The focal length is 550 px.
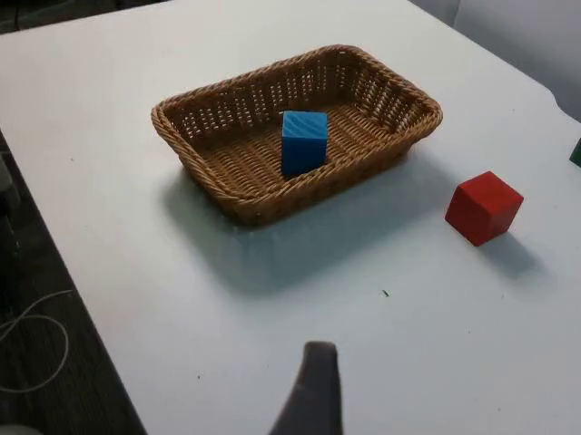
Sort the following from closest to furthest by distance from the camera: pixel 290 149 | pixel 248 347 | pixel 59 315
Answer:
1. pixel 248 347
2. pixel 290 149
3. pixel 59 315

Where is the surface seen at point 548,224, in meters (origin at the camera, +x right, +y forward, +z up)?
(0.288, 0.621, 0.010)

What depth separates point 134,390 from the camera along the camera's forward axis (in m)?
0.450

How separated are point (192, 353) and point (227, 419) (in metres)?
0.067

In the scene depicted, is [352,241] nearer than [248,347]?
No

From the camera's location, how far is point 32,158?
63.8cm

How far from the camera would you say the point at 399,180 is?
0.657 meters

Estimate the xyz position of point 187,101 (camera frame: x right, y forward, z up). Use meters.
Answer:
(-0.116, 0.629, 0.150)

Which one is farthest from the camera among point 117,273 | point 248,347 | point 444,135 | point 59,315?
point 59,315

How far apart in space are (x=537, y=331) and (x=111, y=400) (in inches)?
42.73

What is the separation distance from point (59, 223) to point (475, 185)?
43.2 cm

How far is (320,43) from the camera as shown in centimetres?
87.6

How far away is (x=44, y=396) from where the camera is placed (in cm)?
132.5

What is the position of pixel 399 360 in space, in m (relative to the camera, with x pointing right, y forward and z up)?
(0.096, 0.485, -0.111)

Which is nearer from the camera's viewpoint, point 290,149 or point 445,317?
point 445,317

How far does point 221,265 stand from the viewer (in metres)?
0.547

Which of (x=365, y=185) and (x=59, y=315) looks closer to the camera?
(x=365, y=185)

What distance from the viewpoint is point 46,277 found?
156.8 cm

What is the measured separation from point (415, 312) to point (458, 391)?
8.4cm

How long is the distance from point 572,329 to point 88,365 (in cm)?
118.0

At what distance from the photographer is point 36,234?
1.673 m

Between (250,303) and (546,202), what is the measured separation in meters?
0.372

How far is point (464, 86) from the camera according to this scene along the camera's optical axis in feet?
2.677
